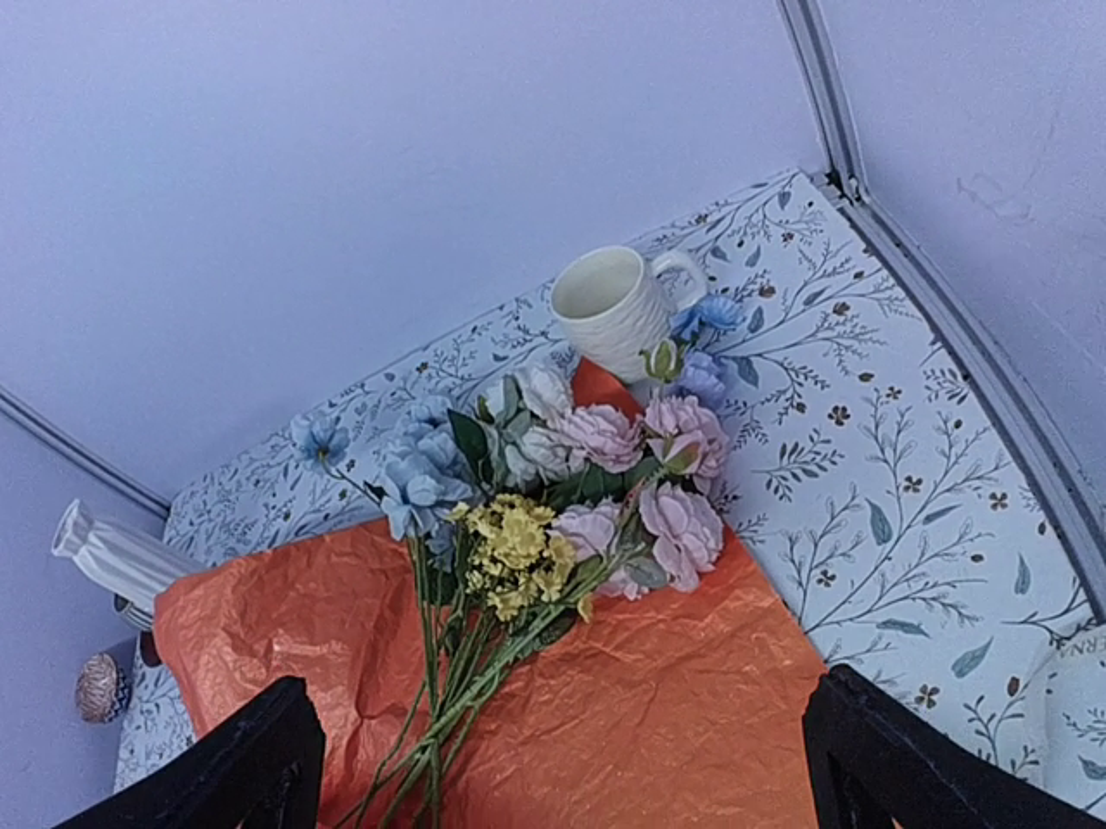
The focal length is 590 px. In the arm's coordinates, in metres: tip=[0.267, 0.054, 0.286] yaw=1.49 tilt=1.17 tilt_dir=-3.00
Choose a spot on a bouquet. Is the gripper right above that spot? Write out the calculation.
Bouquet: pixel (536, 505)
Where the gripper would land: (787, 759)
Gap right in the picture ≈ -0.141 m
Gap up in the picture ≈ 0.194 m
Picture right, in the arm's axes = (cos(yaw), sin(yaw)) = (cos(1.49), sin(1.49)) = (0.081, 0.997)
Picture up, in the arm's axes = (-sin(yaw), cos(yaw)) = (-0.997, 0.081)
Move = gap right · picture right + gap up · picture up = -0.141 · (0.081, 0.997) + 0.194 · (-0.997, 0.081) = (-0.205, -0.125) m
New position = tip + move = (0.267, 0.054) + (-0.205, -0.125) = (0.062, -0.071) m
Distance to move = √((-0.205)² + (-0.125)²) = 0.240 m
Lined up (within 0.02 m)? 0.240 ≥ 0.02, so no
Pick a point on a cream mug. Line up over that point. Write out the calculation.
Cream mug: pixel (609, 327)
Where the gripper would land: (787, 759)
Gap right in the picture ≈ -0.066 m
Gap up in the picture ≈ 0.326 m
Picture right, in the arm's axes = (cos(yaw), sin(yaw)) = (cos(1.49), sin(1.49)) = (0.081, 0.997)
Picture up, in the arm's axes = (-sin(yaw), cos(yaw)) = (-0.997, 0.081)
Move = gap right · picture right + gap up · picture up = -0.066 · (0.081, 0.997) + 0.326 · (-0.997, 0.081) = (-0.330, -0.039) m
New position = tip + move = (0.267, 0.054) + (-0.330, -0.039) = (-0.063, 0.015) m
Distance to move = √((-0.330)² + (-0.039)²) = 0.332 m
Lined up already (within 0.02 m)? 0.332 ≥ 0.02, so no
